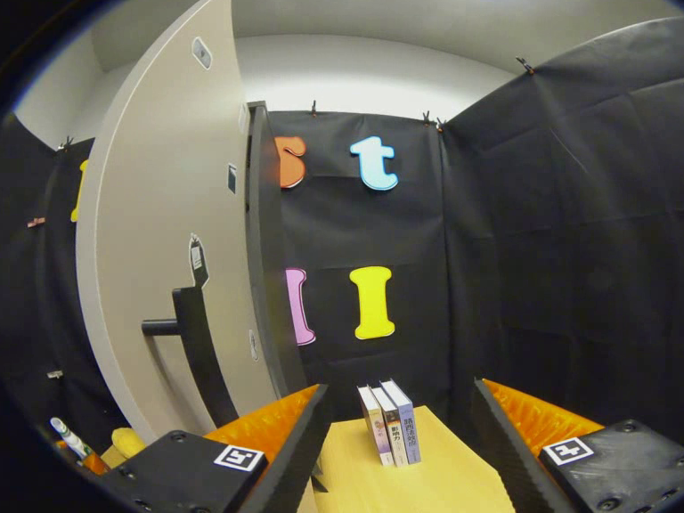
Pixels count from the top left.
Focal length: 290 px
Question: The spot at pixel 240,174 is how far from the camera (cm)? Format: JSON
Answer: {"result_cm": 41.0}

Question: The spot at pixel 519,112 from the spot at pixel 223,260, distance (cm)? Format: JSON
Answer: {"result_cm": 96.7}

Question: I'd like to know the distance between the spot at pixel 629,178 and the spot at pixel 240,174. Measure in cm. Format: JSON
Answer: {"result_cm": 80.2}

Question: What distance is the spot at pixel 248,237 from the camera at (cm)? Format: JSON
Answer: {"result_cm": 43.2}

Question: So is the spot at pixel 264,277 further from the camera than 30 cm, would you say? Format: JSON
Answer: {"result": true}

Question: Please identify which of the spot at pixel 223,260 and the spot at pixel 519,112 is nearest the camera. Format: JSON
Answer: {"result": "spot at pixel 223,260"}

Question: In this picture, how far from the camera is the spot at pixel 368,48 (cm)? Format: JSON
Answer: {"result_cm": 123.4}

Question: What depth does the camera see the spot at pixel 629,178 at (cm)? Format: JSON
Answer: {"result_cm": 36.9}

